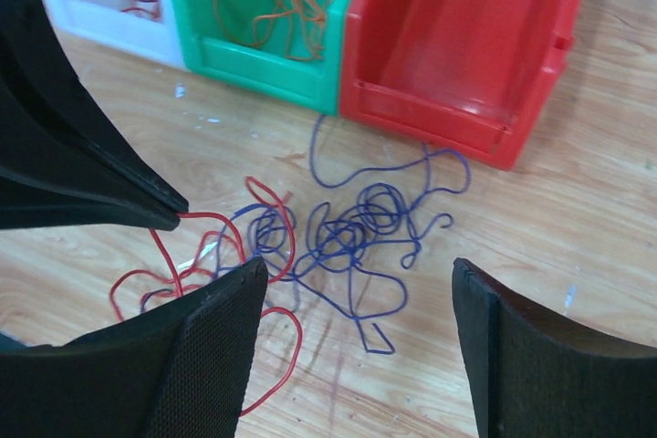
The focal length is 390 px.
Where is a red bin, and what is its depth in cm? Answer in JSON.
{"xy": [453, 63], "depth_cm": 29.0}
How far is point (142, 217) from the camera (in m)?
0.179
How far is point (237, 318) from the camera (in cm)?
11.4
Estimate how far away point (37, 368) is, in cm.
4.7
